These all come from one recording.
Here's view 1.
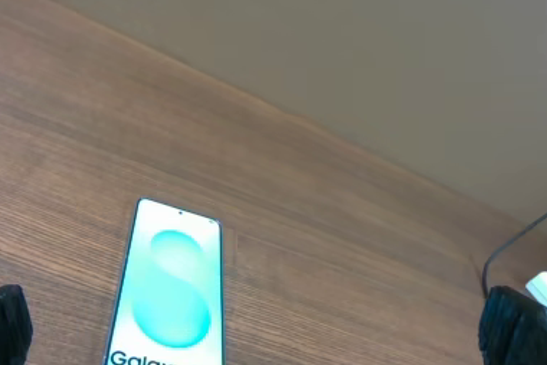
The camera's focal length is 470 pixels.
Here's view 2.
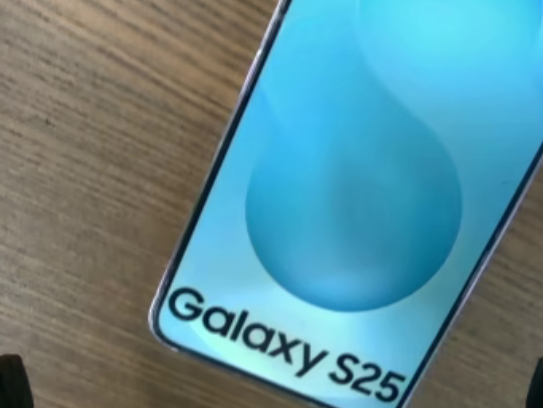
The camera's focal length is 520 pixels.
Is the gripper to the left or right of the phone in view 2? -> left
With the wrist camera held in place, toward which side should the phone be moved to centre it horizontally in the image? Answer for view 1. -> right
